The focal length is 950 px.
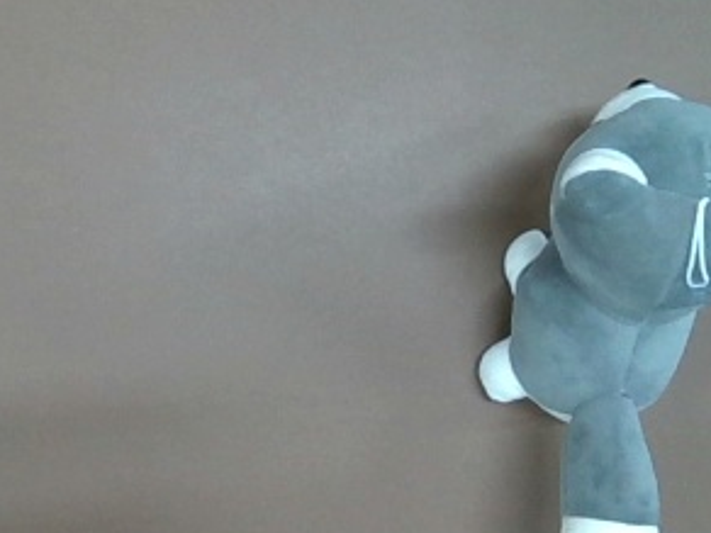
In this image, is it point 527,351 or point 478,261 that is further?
point 478,261

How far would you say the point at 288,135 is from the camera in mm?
615

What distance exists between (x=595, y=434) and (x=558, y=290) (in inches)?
3.36

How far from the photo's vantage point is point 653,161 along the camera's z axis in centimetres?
50.3

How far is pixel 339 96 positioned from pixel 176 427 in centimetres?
23.9

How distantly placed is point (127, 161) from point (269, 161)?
0.091 m

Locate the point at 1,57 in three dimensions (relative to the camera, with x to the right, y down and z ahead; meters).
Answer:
(-0.224, -0.133, 0.583)

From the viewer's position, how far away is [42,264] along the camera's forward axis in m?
0.589

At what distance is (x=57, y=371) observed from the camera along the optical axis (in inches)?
23.29

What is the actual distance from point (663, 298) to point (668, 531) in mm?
222

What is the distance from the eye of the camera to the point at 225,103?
60.8cm

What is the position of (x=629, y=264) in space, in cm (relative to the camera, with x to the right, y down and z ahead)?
(14.0, 0.0, 51.5)

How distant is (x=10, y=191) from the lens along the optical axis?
0.585 m

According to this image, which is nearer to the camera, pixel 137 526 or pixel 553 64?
pixel 137 526

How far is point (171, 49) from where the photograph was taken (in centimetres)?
60.2

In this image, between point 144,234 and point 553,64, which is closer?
point 144,234

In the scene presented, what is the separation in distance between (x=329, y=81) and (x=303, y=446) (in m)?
0.238

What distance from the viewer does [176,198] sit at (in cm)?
60.3

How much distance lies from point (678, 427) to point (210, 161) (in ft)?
1.178

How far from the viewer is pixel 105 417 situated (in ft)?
1.960

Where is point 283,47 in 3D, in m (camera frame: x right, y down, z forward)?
(-0.047, -0.139, 0.614)
